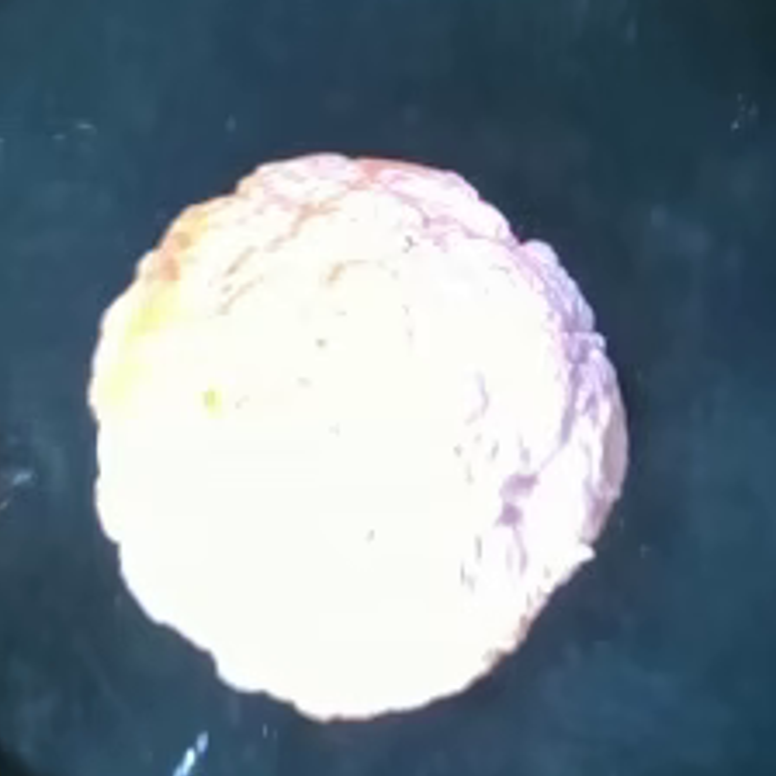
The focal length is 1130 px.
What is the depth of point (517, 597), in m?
0.14
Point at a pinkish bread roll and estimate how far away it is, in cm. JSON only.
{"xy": [355, 441], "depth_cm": 13.0}
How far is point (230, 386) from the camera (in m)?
0.13
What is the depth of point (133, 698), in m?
0.20
